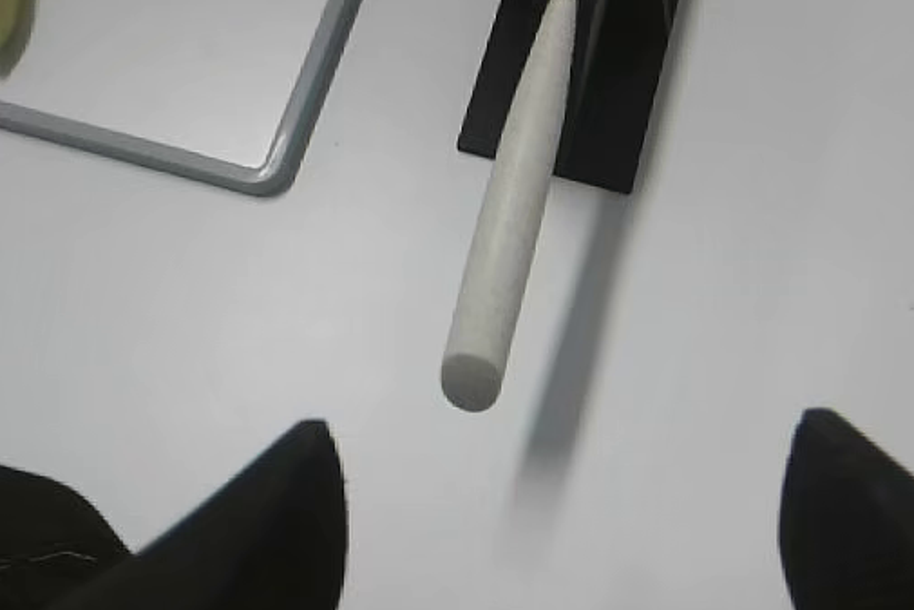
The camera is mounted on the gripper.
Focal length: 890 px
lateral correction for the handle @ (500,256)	left
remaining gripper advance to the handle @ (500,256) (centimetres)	13.6
